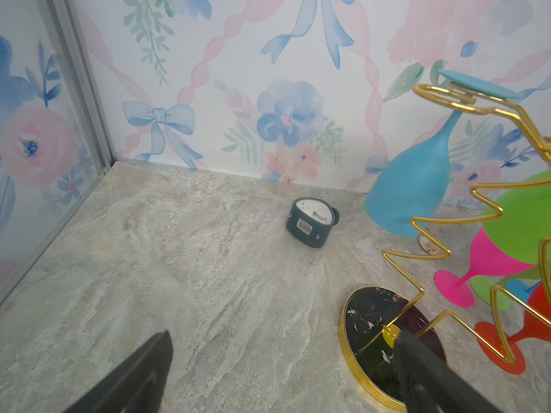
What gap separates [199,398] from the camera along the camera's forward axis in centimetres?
25.7

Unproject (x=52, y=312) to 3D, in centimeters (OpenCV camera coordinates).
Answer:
(-27.7, 12.3, 29.3)

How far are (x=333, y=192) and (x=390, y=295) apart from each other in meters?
0.282

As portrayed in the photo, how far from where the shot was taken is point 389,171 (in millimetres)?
291

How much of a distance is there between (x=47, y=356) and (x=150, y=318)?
4.01 inches

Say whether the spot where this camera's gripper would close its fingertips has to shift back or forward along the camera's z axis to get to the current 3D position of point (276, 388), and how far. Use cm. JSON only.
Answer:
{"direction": "forward", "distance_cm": 18.3}

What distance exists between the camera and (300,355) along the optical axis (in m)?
0.307

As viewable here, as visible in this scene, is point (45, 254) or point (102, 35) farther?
point (102, 35)

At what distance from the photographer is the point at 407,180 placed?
274 mm

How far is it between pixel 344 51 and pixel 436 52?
0.186m

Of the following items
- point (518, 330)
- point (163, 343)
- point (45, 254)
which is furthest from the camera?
point (518, 330)

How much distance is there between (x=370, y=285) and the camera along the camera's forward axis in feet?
1.341

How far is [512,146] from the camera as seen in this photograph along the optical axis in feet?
1.929

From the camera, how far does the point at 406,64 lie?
0.469 m

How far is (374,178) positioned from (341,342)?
1.429 feet

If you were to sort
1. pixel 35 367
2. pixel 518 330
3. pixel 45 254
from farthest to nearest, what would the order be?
pixel 518 330 → pixel 45 254 → pixel 35 367

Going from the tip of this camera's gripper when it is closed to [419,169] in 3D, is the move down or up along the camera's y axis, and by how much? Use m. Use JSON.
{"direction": "up", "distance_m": 0.093}

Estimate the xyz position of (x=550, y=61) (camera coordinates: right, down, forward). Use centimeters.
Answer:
(57.0, -28.2, 47.1)

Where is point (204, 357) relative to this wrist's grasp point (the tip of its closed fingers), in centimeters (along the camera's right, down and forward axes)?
(-8.9, 12.2, 19.3)

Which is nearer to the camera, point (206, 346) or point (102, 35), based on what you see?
point (206, 346)

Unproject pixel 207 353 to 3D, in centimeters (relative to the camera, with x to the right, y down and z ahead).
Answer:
(-8.4, 17.3, 28.9)

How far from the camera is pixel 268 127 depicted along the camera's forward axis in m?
0.533

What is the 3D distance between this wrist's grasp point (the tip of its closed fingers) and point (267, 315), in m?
0.263

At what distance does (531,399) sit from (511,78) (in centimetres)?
56.3

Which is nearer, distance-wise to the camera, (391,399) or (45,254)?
(391,399)

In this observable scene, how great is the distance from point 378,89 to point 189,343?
0.555 metres

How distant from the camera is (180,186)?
50.2 cm
